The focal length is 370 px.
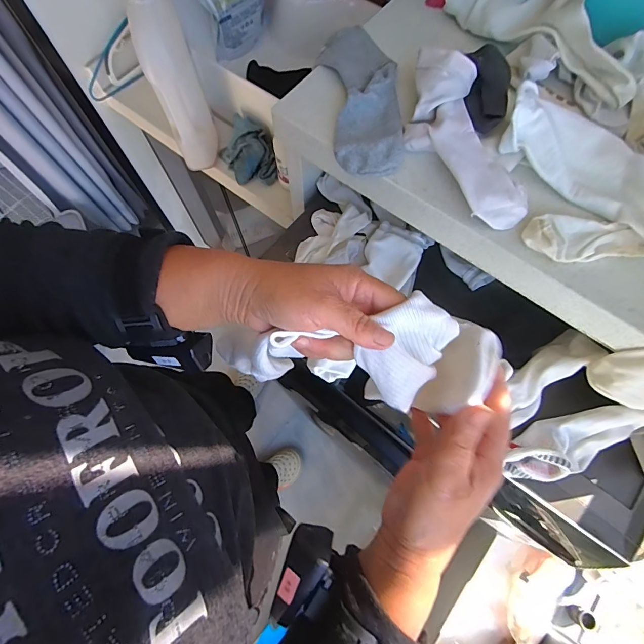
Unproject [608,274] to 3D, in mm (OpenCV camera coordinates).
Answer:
(282, -47, 361)

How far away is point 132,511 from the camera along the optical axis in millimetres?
204

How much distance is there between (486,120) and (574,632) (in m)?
0.844

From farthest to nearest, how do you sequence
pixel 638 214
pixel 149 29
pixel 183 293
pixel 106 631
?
pixel 149 29
pixel 638 214
pixel 183 293
pixel 106 631

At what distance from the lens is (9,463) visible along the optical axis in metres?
0.165

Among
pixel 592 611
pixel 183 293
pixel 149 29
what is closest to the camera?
pixel 183 293

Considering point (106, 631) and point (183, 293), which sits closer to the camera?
point (106, 631)

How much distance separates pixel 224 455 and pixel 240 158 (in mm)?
555

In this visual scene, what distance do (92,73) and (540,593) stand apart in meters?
1.317

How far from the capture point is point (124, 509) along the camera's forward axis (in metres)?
0.201

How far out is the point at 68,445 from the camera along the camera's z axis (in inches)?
7.54

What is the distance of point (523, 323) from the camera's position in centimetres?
47.9

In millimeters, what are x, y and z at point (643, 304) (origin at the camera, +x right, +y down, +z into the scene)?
(307, -17, 350)

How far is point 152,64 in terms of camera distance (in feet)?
1.699

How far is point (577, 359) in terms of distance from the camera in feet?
1.368

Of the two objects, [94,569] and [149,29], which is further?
[149,29]

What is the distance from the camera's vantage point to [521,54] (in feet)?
1.394

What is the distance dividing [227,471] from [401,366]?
176 mm

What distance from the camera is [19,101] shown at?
3.209 feet

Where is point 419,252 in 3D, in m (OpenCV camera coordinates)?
(0.135, -0.095, 0.506)

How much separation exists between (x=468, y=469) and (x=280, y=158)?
570 mm

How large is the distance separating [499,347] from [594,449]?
0.935 feet

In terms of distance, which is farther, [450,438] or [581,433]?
[581,433]
